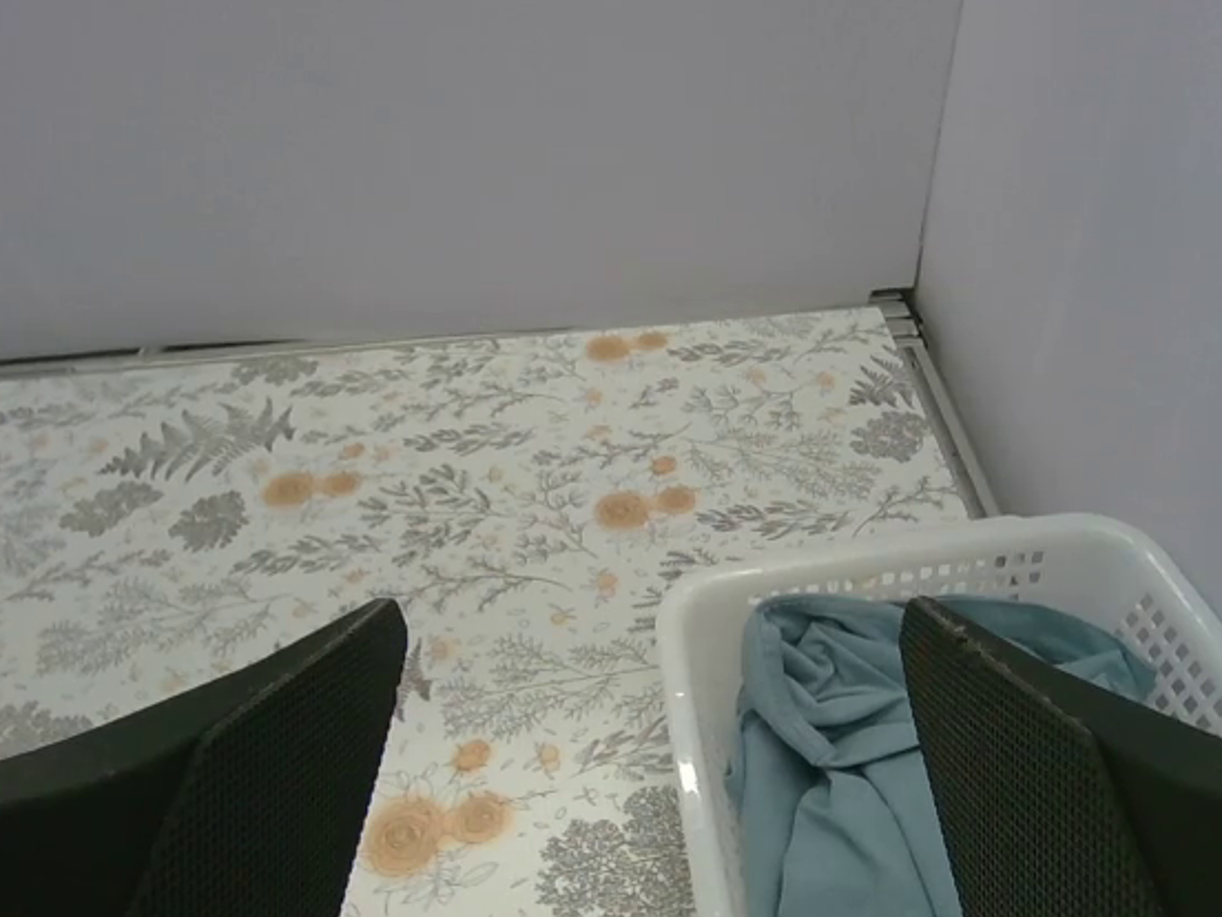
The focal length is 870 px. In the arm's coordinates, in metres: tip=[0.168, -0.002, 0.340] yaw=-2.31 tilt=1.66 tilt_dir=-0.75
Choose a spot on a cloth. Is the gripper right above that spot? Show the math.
Cloth: pixel (851, 895)
Spot straight below the gripper: below the picture
Error right in the picture ≈ 0.064 m
Error up in the picture ≈ 0.044 m
Picture right, in the arm's axes = (cos(yaw), sin(yaw)) = (cos(-2.31), sin(-2.31)) = (-0.674, -0.739)
Picture up, in the arm's axes = (-sin(yaw), cos(yaw)) = (0.739, -0.674)
Move = error right * picture right + error up * picture up = 0.064 * (-0.674, -0.739) + 0.044 * (0.739, -0.674) = (-0.011, -0.077) m
Target = tip + move = (0.168, -0.002) + (-0.011, -0.077) = (0.157, -0.079) m
Distance to move = sqrt((-0.011)^2 + (-0.077)^2) = 0.078 m
Lined up (within 0.02 m)? 0.078 >= 0.02, so no
